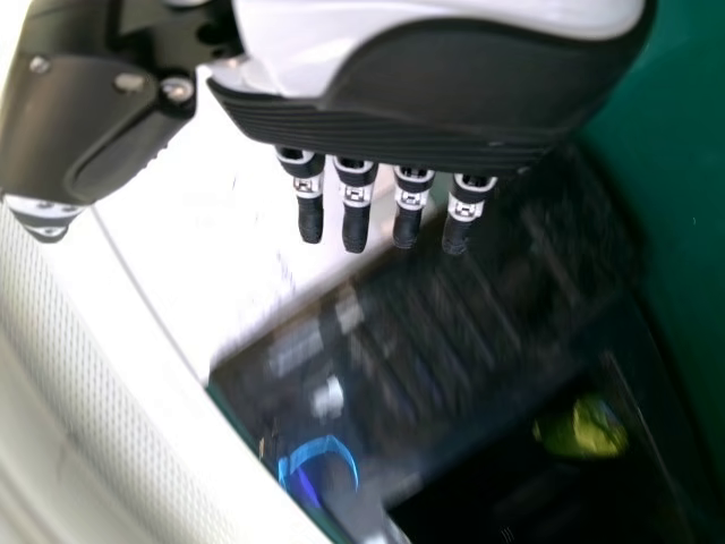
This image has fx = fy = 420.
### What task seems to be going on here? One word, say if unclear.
Unclear

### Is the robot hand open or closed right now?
The hand is open, with its fingers extended.

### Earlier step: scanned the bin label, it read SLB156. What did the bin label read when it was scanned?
SLB156

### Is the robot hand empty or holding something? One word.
Empty

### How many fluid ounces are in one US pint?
16 fluid ounces

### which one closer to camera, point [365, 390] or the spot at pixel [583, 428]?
point [365, 390]

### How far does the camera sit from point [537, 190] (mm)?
229 millimetres

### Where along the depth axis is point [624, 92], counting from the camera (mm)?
187 millimetres

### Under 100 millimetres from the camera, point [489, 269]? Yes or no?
no

